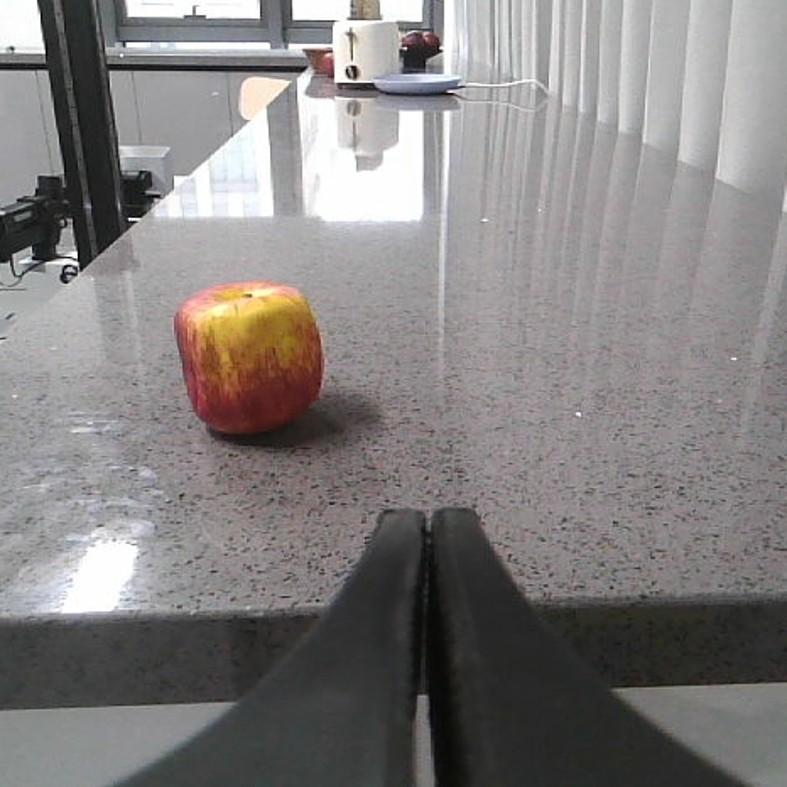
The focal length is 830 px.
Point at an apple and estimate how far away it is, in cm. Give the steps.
Location: (249, 338)
Edge pixels: (237, 282), (266, 430)
Span in pixels = √((266 − 237)² + (430 − 282)²) = 151 px
Actual span ≈ 7.4 cm
Depth = focal length × actual span / span in pixels = 830 × 7.4 / 151 = 40.7 cm
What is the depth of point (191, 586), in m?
0.296
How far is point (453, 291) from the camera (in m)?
0.593
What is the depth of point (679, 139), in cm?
105.0
